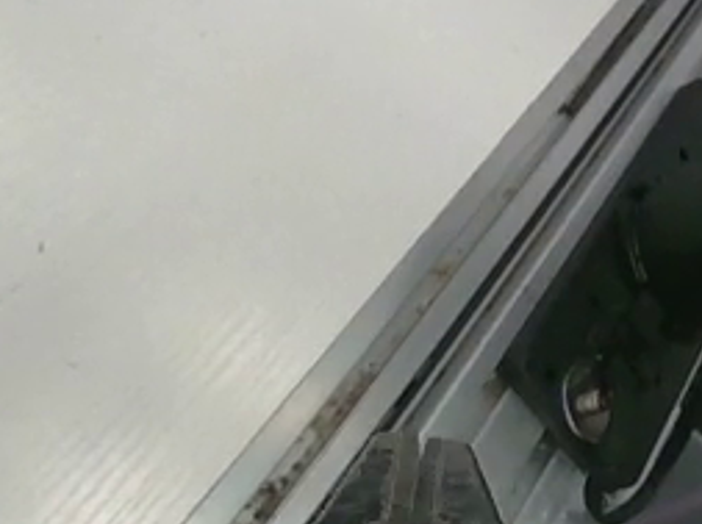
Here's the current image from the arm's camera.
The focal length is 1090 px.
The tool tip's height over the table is 15.6 cm.
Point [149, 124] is 0.0 cm above the table.
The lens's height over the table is 27.4 cm.
